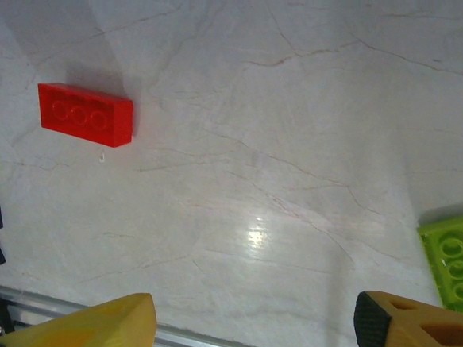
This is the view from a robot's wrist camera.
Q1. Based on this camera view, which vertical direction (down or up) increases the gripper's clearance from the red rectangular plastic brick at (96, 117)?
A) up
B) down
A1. B

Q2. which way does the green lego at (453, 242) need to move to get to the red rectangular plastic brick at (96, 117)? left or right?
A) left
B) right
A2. A

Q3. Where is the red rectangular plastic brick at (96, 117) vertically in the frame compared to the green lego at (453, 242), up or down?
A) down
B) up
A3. B

